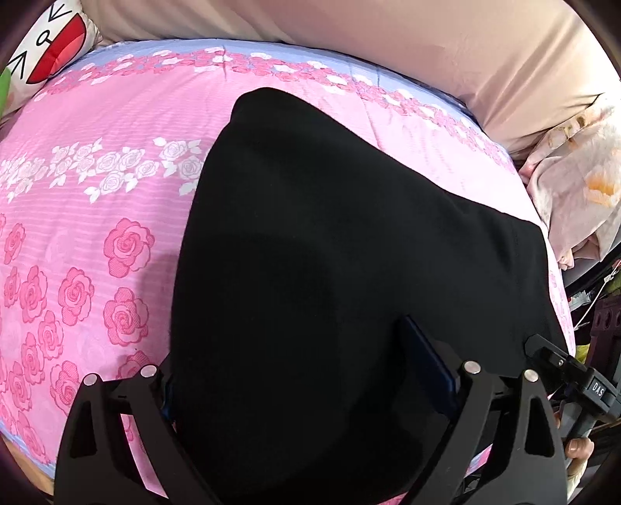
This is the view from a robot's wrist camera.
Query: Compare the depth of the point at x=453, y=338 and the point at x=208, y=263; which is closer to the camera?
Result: The point at x=208, y=263.
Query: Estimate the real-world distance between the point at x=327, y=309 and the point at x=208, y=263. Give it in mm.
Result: Roughly 57 millimetres.
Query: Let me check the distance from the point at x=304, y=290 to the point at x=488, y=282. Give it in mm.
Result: Roughly 162 millimetres.
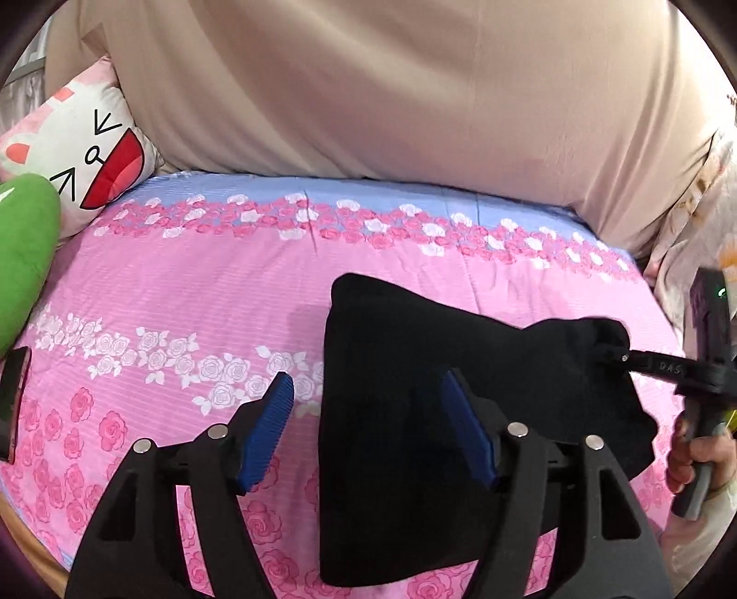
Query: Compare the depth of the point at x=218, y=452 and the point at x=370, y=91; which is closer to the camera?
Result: The point at x=218, y=452.
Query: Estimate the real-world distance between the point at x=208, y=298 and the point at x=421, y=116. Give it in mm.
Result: Roughly 382 millimetres.
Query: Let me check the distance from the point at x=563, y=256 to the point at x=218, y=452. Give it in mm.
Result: Roughly 569 millimetres.
